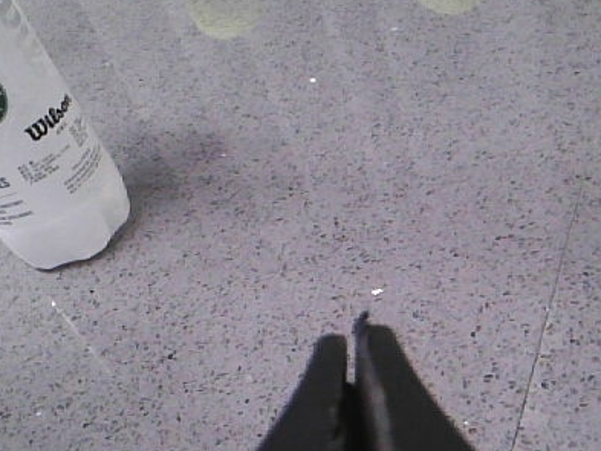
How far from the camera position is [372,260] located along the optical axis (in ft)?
1.239

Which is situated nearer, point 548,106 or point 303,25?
point 548,106

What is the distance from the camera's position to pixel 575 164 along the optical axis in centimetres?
38.7

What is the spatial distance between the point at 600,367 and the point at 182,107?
340mm

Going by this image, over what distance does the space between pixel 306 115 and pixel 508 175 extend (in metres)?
0.146

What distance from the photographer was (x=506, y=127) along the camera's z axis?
0.422 m

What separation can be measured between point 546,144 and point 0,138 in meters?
0.279

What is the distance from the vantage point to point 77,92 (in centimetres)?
59.0

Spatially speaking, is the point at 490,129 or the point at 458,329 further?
the point at 490,129

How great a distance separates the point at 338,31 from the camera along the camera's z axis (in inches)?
21.72

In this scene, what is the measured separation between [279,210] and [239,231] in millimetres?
25

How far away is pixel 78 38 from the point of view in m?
0.657

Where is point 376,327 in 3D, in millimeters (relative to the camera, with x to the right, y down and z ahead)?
(12, 16, 116)

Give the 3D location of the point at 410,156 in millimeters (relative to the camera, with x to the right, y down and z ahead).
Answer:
(63, -39, 427)

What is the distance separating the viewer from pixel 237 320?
374mm

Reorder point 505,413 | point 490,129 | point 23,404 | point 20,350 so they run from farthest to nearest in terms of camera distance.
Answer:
point 490,129 → point 20,350 → point 23,404 → point 505,413

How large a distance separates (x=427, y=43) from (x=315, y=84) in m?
0.082

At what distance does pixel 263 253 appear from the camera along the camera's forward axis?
40.2cm

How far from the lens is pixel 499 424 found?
298 millimetres

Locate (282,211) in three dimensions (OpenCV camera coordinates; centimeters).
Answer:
(-1.0, -0.8, 42.2)

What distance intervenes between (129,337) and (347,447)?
318 millimetres

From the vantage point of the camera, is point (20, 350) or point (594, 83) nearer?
point (20, 350)

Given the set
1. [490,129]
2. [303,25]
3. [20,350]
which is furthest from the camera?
[303,25]
